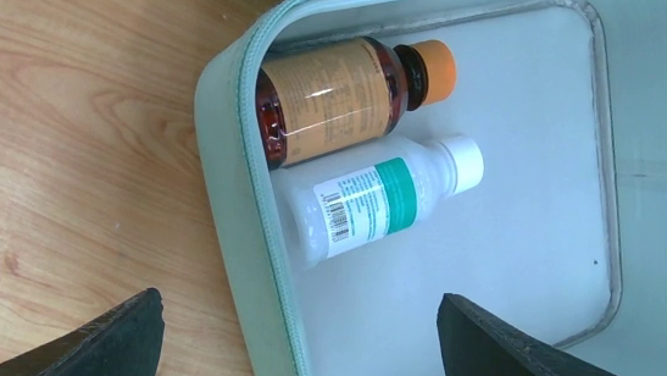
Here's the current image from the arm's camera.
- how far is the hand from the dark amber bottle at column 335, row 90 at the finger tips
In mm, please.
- Roughly 99 mm.
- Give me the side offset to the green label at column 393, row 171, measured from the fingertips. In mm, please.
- Looks like 39 mm right.
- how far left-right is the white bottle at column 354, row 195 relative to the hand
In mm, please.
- For the white bottle at column 354, row 195: 22 mm right.
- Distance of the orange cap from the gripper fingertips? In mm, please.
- About 148 mm straight-line.
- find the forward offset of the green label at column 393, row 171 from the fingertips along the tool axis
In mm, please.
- 86 mm in the pointing direction.
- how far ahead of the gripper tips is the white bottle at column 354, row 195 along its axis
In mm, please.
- 73 mm or so.
